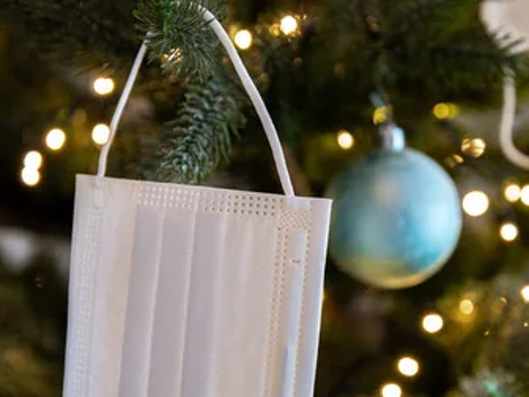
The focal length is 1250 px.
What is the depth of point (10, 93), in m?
0.702
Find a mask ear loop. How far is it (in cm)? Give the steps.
Location: (246, 87)
Endpoints: (125, 84), (271, 118)
Span in pixels = √((271 − 125)² + (118 − 84)²) = 150 px
Physical span ≈ 5.4 cm
Depth = focal length × physical span ÷ span in pixels = 1250 × 5.4 ÷ 150 = 45.0 cm
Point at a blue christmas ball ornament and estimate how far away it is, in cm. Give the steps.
Location: (394, 216)
Endpoints: (386, 287), (402, 131)
Span in pixels = √((402 − 386)² + (287 − 131)²) = 157 px
Physical span ≈ 6.7 cm
Depth = focal length × physical span ÷ span in pixels = 1250 × 6.7 ÷ 157 = 53.3 cm
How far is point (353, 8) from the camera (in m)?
0.528
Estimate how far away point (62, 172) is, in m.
0.624
